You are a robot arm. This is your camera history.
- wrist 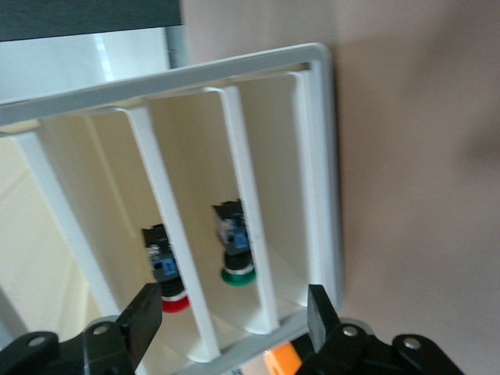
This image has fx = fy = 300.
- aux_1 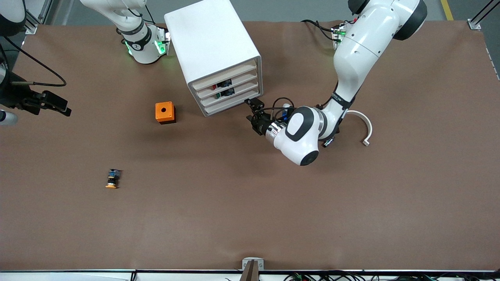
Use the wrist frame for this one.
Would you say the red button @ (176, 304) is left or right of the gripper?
Left.
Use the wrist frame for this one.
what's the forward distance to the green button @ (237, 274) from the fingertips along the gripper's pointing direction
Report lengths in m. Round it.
0.12 m.
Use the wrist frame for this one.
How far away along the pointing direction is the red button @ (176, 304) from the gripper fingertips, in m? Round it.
0.11 m.
